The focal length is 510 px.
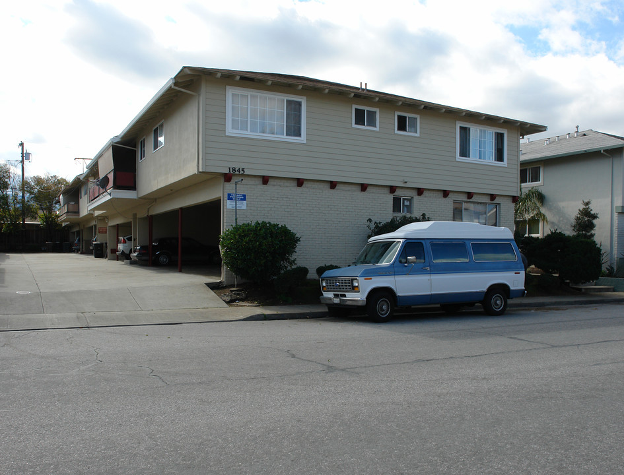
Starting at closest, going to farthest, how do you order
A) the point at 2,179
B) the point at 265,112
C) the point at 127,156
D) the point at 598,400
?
the point at 598,400 → the point at 265,112 → the point at 127,156 → the point at 2,179

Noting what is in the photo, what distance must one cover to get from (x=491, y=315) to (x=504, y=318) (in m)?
0.55

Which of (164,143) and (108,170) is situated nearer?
(164,143)

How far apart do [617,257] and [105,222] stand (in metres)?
33.7

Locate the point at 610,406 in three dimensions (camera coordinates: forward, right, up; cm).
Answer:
(547, 322, -182)

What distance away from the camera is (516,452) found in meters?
4.22

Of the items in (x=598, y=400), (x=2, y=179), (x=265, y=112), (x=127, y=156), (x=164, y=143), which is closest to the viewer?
(x=598, y=400)

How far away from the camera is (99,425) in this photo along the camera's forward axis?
473 centimetres

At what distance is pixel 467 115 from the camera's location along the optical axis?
19625mm

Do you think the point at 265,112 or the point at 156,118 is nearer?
the point at 265,112

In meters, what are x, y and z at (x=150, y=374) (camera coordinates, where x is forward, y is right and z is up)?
(6.64, -2.12, -1.79)

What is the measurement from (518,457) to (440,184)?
1610 centimetres

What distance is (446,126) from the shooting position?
1958 cm

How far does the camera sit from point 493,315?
42.6ft

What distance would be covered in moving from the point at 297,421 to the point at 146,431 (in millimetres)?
1389

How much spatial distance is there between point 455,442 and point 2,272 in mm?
19047

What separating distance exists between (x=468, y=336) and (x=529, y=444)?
544 centimetres

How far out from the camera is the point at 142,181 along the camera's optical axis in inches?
890

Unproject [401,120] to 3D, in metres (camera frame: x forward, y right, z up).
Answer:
(18.72, 3.29, 4.32)

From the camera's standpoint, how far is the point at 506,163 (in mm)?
21062

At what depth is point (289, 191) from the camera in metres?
16.5

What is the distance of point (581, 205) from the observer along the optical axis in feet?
87.2

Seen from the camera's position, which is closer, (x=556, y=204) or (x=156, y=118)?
(x=156, y=118)
